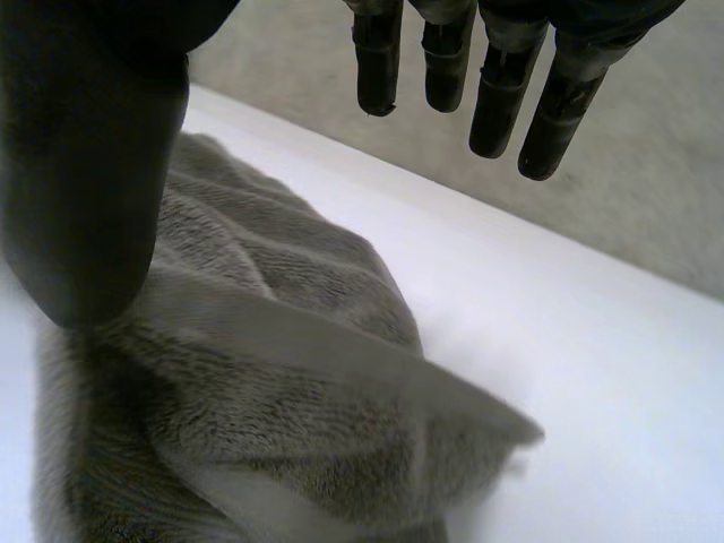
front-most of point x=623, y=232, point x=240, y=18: point x=623, y=232
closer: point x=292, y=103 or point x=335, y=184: point x=335, y=184
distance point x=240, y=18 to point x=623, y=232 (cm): 74.8
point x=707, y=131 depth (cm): 52.1
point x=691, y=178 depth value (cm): 54.2
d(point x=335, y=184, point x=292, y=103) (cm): 26.0
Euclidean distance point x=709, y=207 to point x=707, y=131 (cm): 9.1
